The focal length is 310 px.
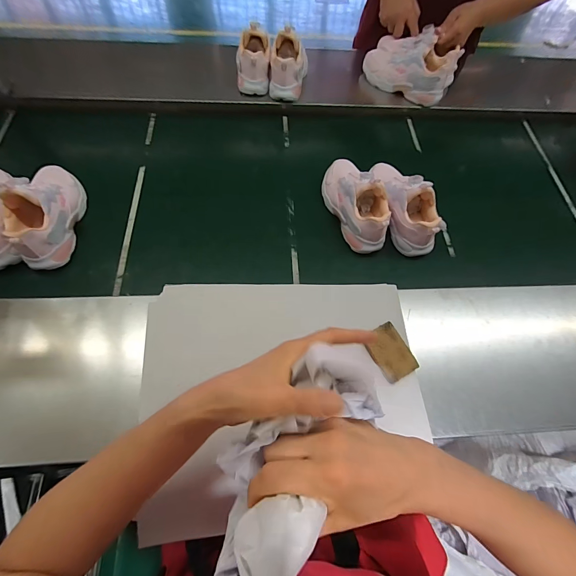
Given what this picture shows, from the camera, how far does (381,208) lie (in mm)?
583

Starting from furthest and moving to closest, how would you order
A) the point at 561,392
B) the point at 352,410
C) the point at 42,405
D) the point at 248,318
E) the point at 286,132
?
the point at 42,405 → the point at 286,132 → the point at 561,392 → the point at 248,318 → the point at 352,410

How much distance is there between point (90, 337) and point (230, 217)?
2.548ft

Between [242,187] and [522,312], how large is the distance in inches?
22.98

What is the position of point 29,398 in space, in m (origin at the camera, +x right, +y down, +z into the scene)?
(-0.815, 0.349, 0.978)

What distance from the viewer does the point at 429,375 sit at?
48.2cm

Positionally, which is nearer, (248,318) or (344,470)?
(344,470)

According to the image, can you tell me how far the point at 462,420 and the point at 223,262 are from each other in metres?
0.463

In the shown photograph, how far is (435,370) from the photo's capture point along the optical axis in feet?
1.595

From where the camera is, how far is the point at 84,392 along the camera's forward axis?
1.070 meters

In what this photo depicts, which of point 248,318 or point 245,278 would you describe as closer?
point 248,318

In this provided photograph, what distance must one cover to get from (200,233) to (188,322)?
0.233 meters

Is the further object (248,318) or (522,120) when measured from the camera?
(522,120)

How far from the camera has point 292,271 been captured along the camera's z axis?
22.77 inches

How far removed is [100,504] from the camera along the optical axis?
25.7 cm

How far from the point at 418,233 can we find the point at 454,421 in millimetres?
309

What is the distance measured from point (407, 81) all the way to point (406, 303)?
565mm

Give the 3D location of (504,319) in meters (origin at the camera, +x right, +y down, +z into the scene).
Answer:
(0.371, 0.054, 0.532)

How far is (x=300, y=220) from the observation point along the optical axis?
0.629 m

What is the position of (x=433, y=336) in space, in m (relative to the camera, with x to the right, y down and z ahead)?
(0.238, 0.079, 0.509)

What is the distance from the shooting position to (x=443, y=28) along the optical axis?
2.325 feet

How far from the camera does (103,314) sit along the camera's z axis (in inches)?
42.22

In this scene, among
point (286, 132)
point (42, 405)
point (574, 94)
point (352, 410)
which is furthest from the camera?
point (42, 405)
